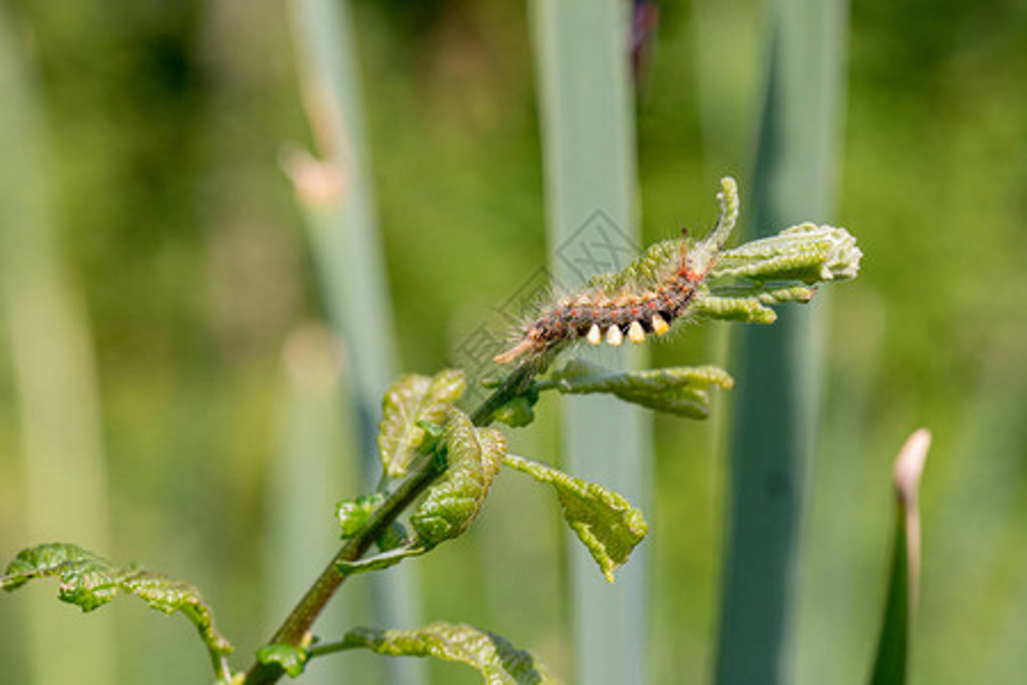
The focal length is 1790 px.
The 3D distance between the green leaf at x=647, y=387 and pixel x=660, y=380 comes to 2 mm.
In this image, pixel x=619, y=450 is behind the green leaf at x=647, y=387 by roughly 62 mm.
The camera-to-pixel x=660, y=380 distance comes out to 192 mm.
